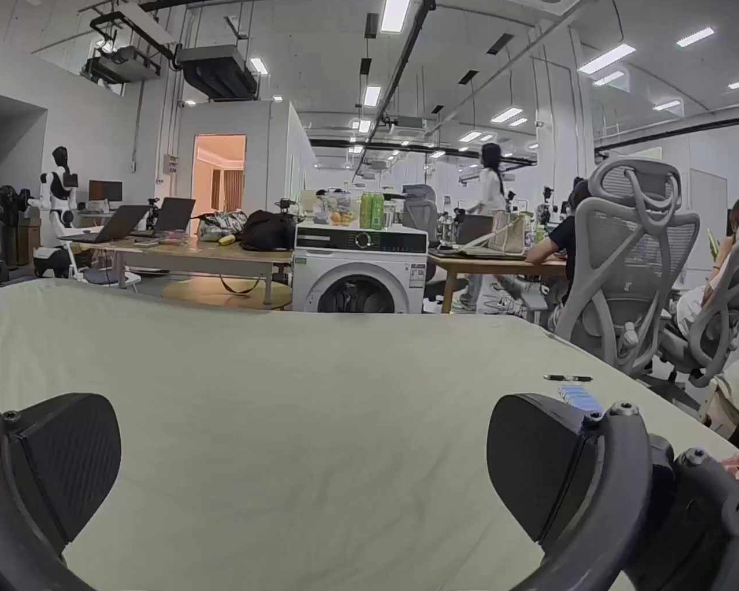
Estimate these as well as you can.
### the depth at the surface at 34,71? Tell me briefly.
The camera sees the surface at 34,71 at a depth of 2.01 meters.

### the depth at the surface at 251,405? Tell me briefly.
The camera sees the surface at 251,405 at a depth of 0.54 meters.

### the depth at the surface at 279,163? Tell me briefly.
The camera sees the surface at 279,163 at a depth of 5.78 meters.

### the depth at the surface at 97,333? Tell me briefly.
The camera sees the surface at 97,333 at a depth of 0.64 meters.

